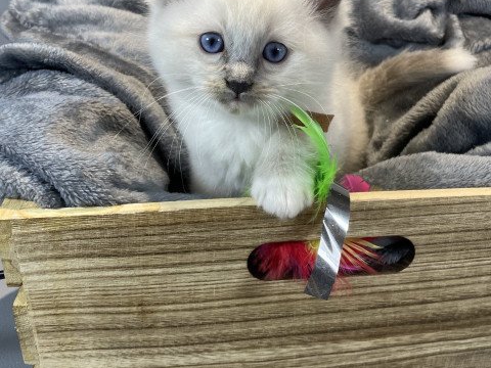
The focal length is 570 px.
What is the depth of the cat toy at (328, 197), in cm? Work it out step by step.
Edge pixels: (310, 114), (259, 279)
True span ≈ 7.5 cm
Apparent span = √((310 − 259)² + (279 − 114)²) = 173 px
Distance = focal length × true span / apparent span = 570 × 7.5 / 173 = 24.7 cm
